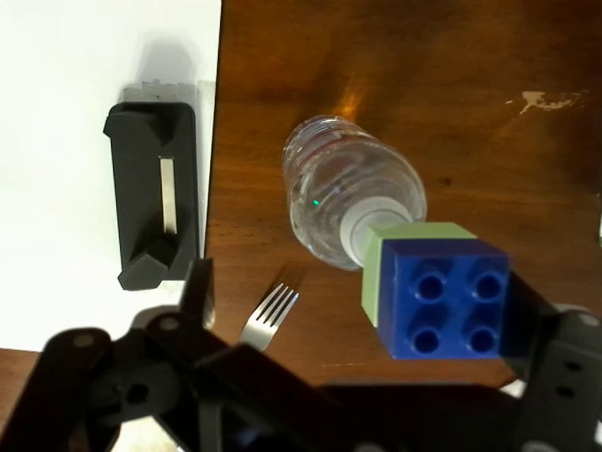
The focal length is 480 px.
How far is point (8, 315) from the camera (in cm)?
41.3
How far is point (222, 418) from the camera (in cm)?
9.7
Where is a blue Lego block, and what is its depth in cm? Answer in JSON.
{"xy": [443, 285], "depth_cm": 12.8}
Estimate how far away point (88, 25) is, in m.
0.339
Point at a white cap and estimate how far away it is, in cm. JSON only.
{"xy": [377, 210], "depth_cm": 18.2}
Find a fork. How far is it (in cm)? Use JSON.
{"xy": [270, 313], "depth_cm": 41.0}
